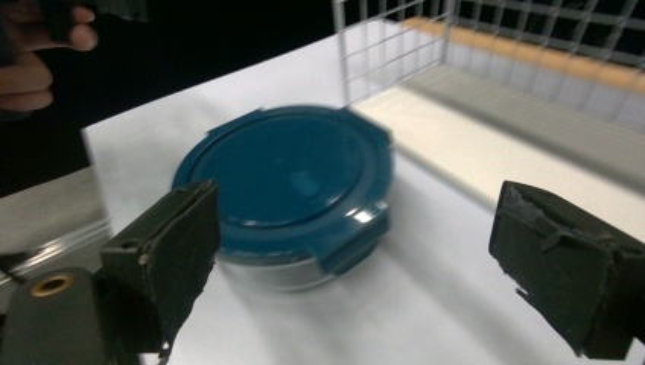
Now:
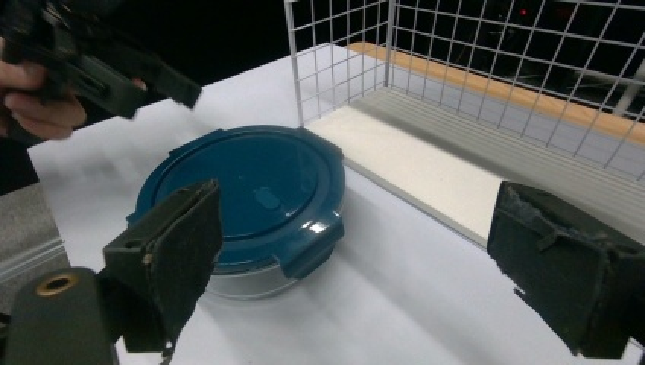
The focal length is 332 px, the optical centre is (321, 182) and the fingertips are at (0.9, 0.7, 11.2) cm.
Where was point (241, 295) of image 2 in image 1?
[277, 287]
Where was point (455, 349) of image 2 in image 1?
out of view
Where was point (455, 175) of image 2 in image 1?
[523, 163]
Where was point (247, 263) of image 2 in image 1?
[282, 256]
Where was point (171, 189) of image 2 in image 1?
[206, 171]
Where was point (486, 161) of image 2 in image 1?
[563, 148]
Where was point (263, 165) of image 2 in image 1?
[304, 147]
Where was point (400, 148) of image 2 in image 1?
[458, 132]
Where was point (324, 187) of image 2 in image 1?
[370, 174]
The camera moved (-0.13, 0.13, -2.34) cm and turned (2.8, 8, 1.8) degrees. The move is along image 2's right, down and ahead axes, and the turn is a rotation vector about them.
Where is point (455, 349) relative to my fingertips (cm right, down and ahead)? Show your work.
In image 1: out of view, so can't triangulate
Depth by eye ≈ 20.8 cm
Right of the camera ≈ 8.5 cm
Down from the camera ≈ 10.6 cm
Offset = (right, down, depth) - fingertips = (8.5, 10.6, 20.8) - (0.9, 0.7, 11.2) = (7.6, 9.9, 9.6) cm
Is that point where the fingertips would close? no
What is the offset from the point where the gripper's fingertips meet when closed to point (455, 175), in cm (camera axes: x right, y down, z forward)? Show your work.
In image 1: (523, 163)
Lens distortion: small
Corrected for the turn = (523, 163) rotated by (-2.8, -8, -1.8) degrees = (463, 175)
Parallax in x = 463 - 455 = 8 px, too small to triangulate
Depth by eye ≈ 31.1 cm
Right of the camera = (x - centre x) × depth / focal length = (455 - 321) × 31.1 / 332 = 12.6 cm
Down from the camera = (y - centre y) × depth / focal length = (175 - 182) × 31.1 / 332 = -0.7 cm
Offset = (right, down, depth) - fingertips = (12.6, -0.7, 31.1) - (0.9, 0.7, 11.2) = (11.7, -1.4, 19.9) cm
Is that point where the fingertips would close? no
